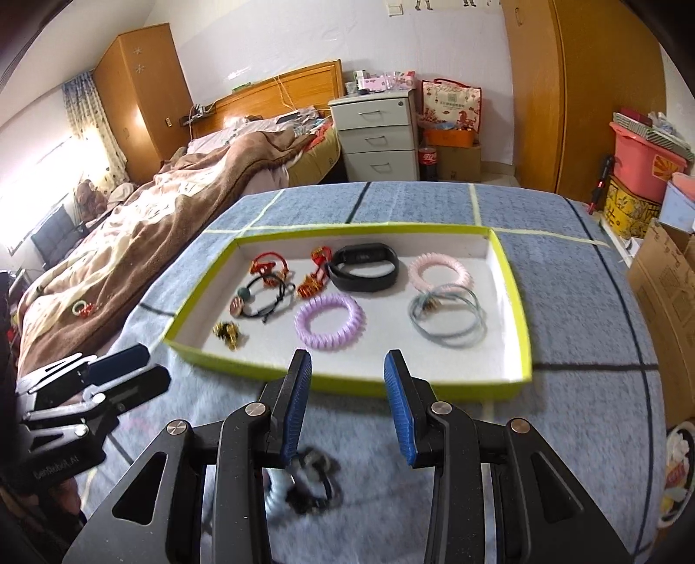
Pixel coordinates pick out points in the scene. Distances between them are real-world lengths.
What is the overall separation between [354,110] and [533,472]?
1.37 meters

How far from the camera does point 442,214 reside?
29.2cm

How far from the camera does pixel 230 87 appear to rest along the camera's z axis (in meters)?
1.51

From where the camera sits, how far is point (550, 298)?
18.1cm

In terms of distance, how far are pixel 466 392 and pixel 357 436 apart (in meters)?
0.07

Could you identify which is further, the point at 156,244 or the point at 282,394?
the point at 156,244

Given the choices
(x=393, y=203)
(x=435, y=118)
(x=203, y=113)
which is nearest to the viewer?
(x=393, y=203)

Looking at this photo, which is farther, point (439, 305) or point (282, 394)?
point (439, 305)

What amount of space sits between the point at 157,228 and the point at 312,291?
71.5 centimetres

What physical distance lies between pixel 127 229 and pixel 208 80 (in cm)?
168.0

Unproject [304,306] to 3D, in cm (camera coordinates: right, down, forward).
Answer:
(-3.4, 1.3, 22.0)

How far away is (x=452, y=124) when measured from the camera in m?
1.21

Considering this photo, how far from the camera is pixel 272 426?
0.07m

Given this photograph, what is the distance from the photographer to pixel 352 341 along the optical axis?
19.6cm

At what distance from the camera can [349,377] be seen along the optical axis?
0.14m

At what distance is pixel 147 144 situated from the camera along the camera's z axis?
4.902 feet

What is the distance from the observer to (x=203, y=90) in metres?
1.56

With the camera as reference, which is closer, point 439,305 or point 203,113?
point 439,305

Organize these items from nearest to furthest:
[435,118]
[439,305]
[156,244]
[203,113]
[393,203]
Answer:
[439,305] → [393,203] → [156,244] → [435,118] → [203,113]

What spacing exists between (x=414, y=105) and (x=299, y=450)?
1.51 m

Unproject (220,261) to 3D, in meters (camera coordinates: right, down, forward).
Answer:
(-0.137, -0.033, 0.270)

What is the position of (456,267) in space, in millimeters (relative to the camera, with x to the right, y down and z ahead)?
(98, -21, 222)

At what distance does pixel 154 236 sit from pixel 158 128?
1749mm
